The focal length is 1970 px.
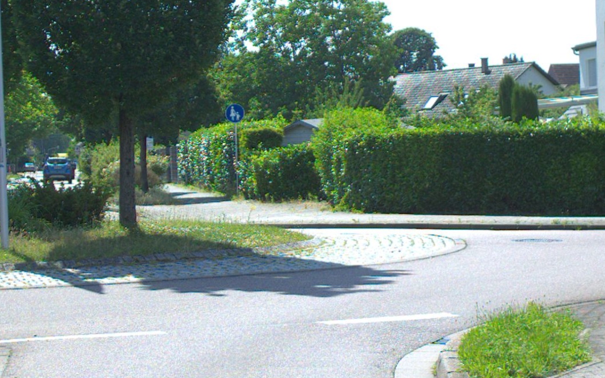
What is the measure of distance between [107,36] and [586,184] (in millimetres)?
19125

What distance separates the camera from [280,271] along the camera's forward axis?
24306 mm

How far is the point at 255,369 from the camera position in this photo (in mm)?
15116

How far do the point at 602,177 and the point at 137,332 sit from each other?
27.5 meters

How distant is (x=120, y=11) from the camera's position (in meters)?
27.3

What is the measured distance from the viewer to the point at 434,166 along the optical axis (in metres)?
46.7

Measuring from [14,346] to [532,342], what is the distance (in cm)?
508

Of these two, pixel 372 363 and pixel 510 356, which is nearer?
pixel 510 356

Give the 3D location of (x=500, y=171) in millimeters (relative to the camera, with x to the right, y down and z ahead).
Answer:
(4531, -411, 45377)

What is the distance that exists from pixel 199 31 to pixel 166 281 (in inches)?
223

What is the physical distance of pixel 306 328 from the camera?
18227 millimetres

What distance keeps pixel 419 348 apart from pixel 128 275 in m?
7.70

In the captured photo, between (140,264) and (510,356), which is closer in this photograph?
(510,356)

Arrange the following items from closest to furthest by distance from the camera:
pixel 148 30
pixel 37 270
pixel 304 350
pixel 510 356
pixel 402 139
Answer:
pixel 510 356, pixel 304 350, pixel 37 270, pixel 148 30, pixel 402 139

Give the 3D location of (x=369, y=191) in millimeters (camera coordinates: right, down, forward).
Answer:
(1709, 76, 50082)

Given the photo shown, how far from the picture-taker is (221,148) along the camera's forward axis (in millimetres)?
74163

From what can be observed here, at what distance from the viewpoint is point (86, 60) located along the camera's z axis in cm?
2896

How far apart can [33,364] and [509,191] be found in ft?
99.7

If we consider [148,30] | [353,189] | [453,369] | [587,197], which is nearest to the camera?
[453,369]

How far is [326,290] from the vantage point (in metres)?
21.8

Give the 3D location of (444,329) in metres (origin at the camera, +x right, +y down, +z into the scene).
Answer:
(1.31, 1.29, 18.15)

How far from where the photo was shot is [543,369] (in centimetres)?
1339

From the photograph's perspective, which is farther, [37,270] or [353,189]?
[353,189]
